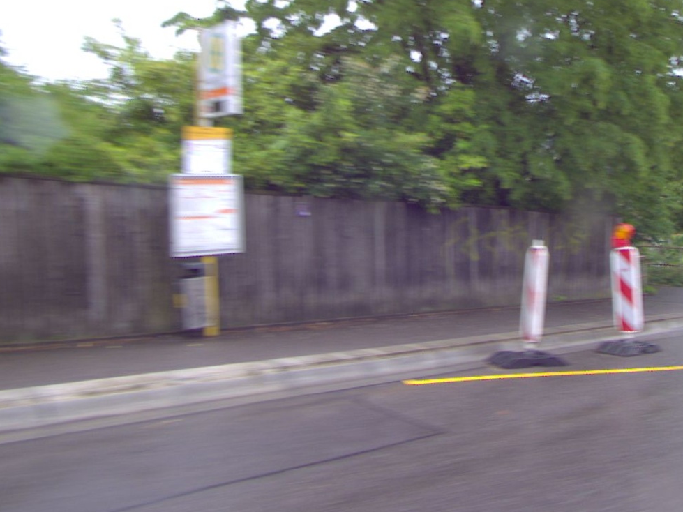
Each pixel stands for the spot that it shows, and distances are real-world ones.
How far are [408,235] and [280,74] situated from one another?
10.5 ft

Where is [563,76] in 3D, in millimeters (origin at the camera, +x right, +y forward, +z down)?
(3371, 10186, -2617)

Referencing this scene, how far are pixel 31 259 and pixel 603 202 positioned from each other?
10.0 m

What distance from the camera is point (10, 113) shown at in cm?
739

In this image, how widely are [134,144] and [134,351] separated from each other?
2.33 metres

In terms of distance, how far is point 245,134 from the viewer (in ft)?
32.6

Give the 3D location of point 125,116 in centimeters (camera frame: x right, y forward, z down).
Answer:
(-301, 977, -188)

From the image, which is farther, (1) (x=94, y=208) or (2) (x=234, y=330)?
(2) (x=234, y=330)

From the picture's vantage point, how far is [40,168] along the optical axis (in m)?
7.34

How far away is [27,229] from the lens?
7237 mm

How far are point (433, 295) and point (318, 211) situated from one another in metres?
2.56

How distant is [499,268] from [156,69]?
248 inches

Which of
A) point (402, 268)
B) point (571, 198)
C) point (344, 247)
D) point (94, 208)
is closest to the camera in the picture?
point (94, 208)

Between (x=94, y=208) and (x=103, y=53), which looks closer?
(x=94, y=208)

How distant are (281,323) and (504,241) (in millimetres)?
4701

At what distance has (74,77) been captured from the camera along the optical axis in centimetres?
925

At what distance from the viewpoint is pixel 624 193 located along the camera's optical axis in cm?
1331

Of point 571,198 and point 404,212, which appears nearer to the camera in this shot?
point 404,212

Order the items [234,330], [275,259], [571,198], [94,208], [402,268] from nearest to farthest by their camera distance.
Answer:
[94,208] → [234,330] → [275,259] → [402,268] → [571,198]

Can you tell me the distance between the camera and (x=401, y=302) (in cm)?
1042

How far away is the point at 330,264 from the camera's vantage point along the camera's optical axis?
9.59 m

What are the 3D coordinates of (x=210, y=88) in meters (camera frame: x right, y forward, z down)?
(-1.40, 7.44, -1.74)

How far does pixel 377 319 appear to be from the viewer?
9378 mm
